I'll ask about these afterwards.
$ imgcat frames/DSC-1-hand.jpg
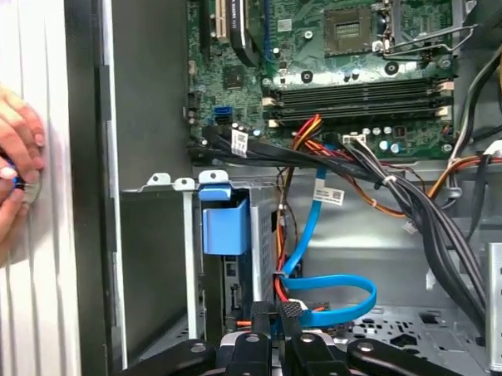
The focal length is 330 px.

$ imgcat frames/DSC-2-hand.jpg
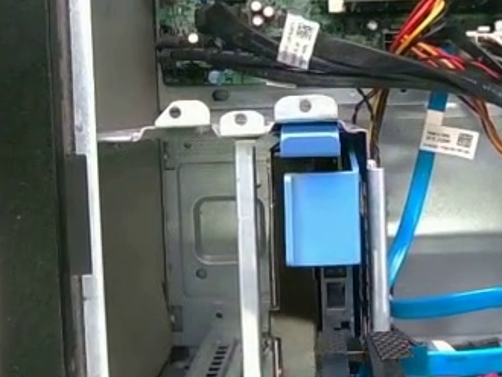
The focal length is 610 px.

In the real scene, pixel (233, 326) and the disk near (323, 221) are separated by 182 millimetres, point to point.
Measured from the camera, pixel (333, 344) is 178 millimetres away.
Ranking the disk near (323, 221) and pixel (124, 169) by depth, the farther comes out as pixel (124, 169).
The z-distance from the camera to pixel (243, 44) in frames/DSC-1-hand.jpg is 255 millimetres.
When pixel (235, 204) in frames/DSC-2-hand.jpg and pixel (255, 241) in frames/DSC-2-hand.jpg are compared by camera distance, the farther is pixel (235, 204) in frames/DSC-2-hand.jpg.
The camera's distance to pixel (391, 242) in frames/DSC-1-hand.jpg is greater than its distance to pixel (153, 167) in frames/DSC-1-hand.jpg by 61 millimetres.
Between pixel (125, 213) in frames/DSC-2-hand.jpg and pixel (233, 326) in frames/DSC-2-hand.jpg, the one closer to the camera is pixel (125, 213) in frames/DSC-2-hand.jpg.
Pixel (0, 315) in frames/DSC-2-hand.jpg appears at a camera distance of 164 millimetres.
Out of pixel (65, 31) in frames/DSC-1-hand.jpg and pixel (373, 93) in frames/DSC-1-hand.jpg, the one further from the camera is pixel (373, 93) in frames/DSC-1-hand.jpg.
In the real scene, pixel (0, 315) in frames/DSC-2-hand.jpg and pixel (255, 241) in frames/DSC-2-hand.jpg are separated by 67 millimetres, point to point.
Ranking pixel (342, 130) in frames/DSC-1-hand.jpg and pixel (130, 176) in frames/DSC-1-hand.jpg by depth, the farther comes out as pixel (342, 130) in frames/DSC-1-hand.jpg.
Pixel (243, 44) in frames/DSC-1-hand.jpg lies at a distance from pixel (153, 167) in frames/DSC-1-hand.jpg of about 118 millimetres.
